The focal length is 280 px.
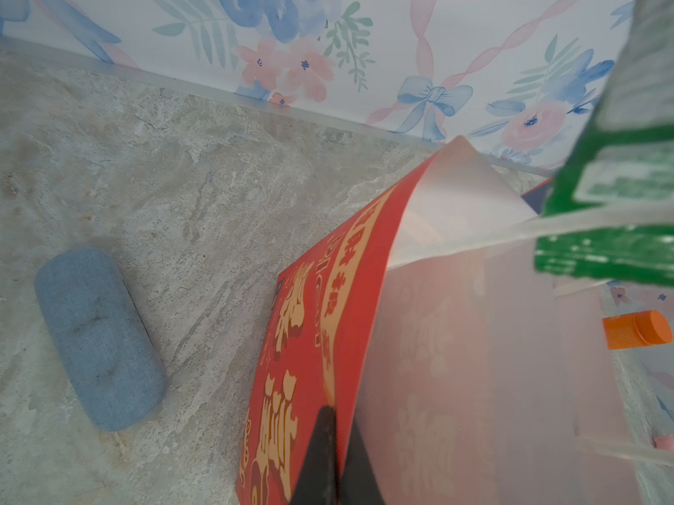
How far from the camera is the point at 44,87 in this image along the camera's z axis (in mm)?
341

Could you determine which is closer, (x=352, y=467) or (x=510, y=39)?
(x=352, y=467)

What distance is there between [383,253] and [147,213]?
0.341m

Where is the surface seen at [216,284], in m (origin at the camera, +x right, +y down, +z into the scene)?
(-0.140, 0.035, 0.329)

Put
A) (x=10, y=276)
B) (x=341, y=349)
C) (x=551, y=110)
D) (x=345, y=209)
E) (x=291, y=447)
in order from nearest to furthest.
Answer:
(x=341, y=349) < (x=291, y=447) < (x=10, y=276) < (x=345, y=209) < (x=551, y=110)

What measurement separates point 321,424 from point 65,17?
52.8cm

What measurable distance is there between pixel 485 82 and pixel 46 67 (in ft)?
2.096

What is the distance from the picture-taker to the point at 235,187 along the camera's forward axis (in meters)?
0.385

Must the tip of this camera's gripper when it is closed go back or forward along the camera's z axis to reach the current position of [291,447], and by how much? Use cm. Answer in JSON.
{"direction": "forward", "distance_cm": 2.4}

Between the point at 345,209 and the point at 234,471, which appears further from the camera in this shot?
the point at 345,209

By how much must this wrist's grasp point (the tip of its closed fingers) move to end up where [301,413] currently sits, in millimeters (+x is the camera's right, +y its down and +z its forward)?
(-14, 8, 20)

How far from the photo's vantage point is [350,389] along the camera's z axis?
8.1 centimetres

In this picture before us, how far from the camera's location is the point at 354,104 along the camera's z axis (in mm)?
514

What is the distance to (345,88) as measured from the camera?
0.484 m

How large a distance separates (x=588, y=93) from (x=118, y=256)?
826mm

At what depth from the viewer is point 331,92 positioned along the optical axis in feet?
1.595

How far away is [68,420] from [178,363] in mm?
89

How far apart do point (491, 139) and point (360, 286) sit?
2.244 ft

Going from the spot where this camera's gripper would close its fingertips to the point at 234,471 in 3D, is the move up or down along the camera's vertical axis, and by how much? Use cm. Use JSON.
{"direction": "down", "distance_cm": 14.6}

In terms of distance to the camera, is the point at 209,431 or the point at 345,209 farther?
the point at 345,209

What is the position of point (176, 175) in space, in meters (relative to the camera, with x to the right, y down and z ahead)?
(-0.202, -0.090, 0.361)

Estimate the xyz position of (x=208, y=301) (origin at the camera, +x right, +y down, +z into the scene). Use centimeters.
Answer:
(-14.5, 5.3, 31.9)

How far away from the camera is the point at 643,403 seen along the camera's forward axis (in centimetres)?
53.9

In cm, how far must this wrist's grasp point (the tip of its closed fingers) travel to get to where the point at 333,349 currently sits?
2.2

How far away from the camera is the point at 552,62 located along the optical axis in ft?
1.614

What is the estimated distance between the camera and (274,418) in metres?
0.151

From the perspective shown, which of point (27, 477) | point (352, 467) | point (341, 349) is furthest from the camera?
point (27, 477)
